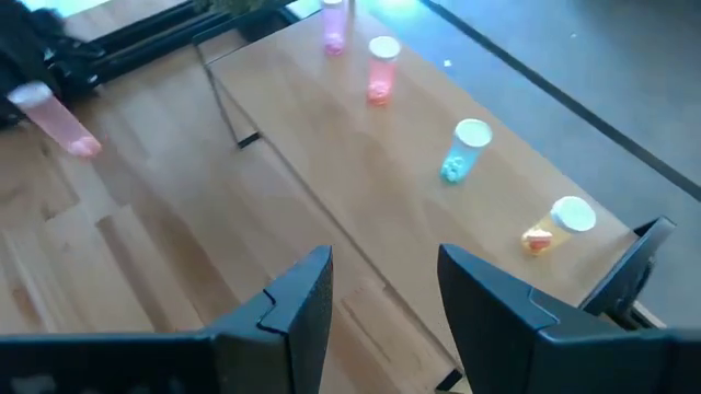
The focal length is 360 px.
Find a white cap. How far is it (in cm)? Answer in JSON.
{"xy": [573, 215], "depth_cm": 24.2}
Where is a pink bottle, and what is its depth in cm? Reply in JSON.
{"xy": [386, 47], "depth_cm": 31.1}
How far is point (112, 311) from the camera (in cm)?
39.5
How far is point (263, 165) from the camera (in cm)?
49.3
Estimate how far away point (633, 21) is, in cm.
201.5
